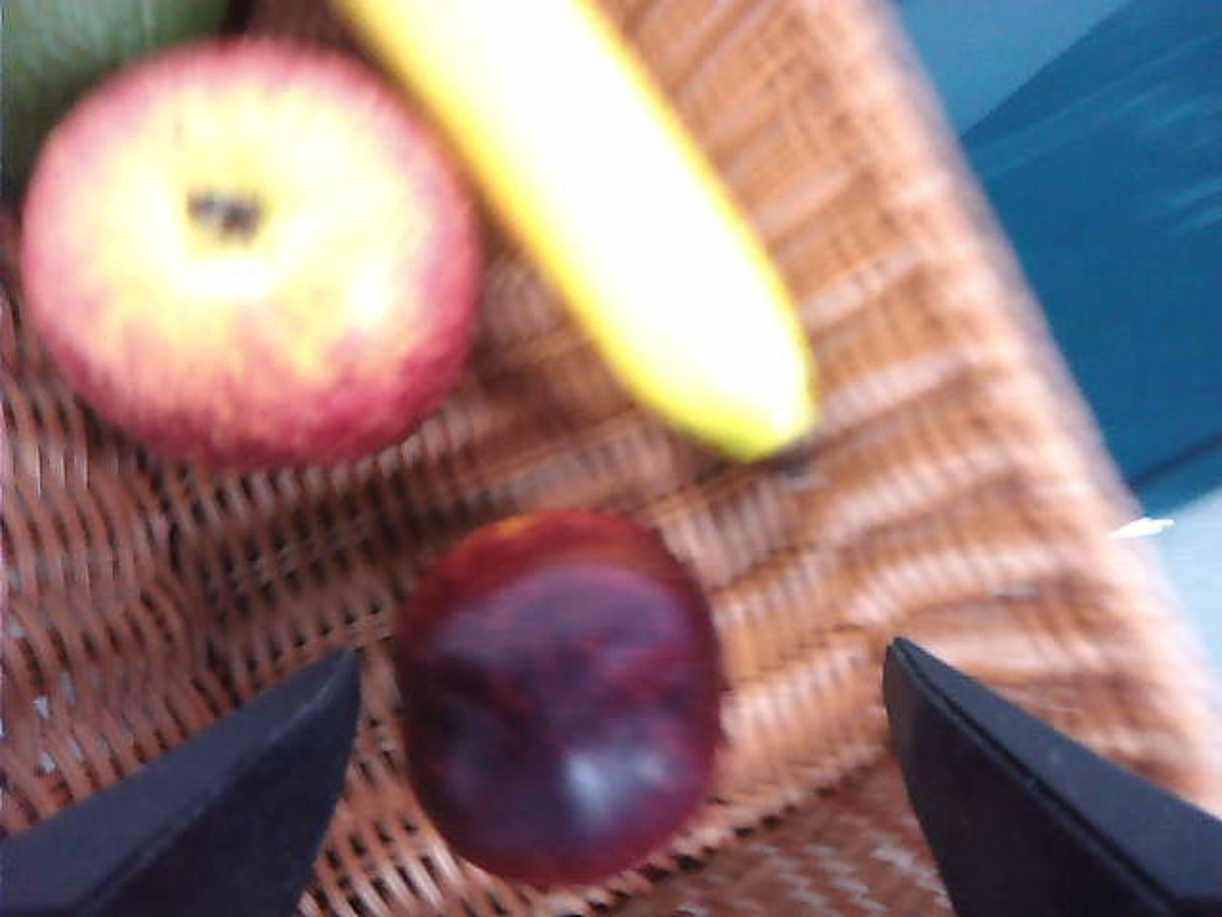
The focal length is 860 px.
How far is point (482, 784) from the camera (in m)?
0.132
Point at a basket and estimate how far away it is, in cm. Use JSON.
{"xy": [917, 480], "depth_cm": 17.2}
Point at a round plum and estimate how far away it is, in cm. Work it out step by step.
Location: (558, 692)
Endpoints: (400, 717), (723, 679)
Span in the image = √((723 - 400)² + (717 - 679)²) = 325 px
True span ≈ 5.3 cm
Depth = focal length × true span / span in the image = 860 × 5.3 / 325 = 14.0 cm
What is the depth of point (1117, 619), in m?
0.151
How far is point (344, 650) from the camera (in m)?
0.120
